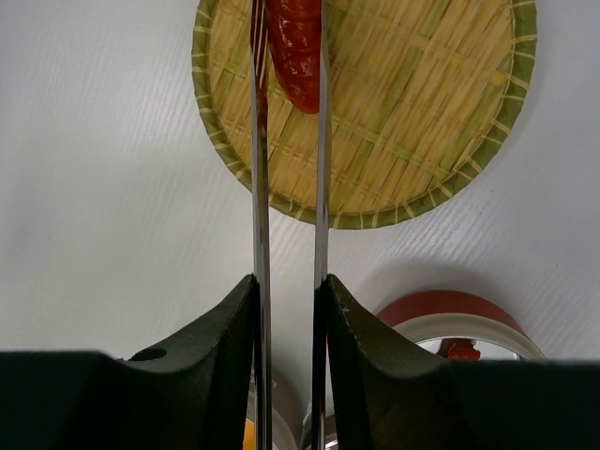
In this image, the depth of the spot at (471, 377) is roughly 3.3 cm.
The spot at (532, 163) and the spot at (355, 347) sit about 19.0 cm from each other.
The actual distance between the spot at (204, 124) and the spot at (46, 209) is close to 15.9 cm.
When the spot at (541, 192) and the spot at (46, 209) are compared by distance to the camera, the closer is the spot at (541, 192).
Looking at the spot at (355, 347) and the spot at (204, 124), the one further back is the spot at (204, 124).
